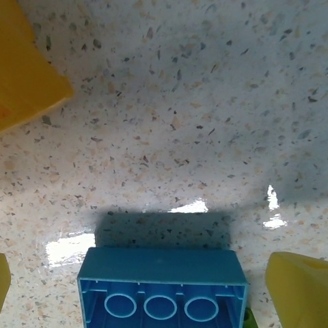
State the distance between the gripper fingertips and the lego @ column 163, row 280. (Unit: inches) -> 0.6 inches.
